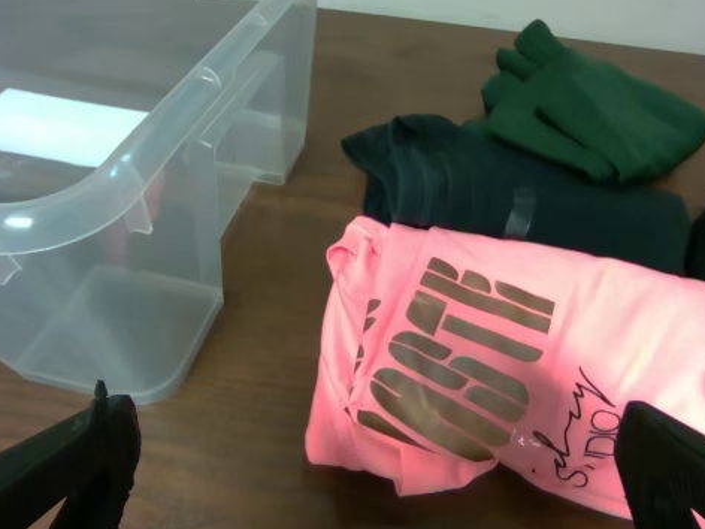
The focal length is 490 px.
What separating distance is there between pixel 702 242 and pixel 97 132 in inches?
15.90

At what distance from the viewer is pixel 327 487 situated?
0.211m

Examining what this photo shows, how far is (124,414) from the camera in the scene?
9.3cm

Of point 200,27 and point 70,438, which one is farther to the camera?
point 200,27

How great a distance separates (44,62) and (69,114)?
79 millimetres

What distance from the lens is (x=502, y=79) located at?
367 mm

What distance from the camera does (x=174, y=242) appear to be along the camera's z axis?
203mm

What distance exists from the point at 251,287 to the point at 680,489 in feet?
0.773

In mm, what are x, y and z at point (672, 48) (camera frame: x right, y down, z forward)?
(379, -255, 547)

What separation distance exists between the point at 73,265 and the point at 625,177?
29.5cm

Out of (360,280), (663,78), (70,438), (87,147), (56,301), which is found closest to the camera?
(70,438)

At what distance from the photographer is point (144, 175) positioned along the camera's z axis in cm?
14.4

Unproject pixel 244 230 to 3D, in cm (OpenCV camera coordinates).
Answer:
(-6.8, -2.1, 31.2)

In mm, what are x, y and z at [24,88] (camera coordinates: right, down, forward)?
(-255, -137, 386)

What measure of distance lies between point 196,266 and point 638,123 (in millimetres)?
298

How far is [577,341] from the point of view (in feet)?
0.668

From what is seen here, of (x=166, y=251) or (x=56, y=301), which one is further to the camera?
(x=166, y=251)

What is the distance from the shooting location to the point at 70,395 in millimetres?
235

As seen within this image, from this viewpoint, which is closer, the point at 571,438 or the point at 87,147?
the point at 571,438

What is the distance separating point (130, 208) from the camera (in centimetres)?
14.8

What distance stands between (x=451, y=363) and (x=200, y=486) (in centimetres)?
11.9

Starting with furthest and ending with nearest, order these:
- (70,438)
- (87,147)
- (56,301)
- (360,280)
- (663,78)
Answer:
(663,78) → (87,147) → (360,280) → (56,301) → (70,438)

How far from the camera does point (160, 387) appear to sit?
0.231m
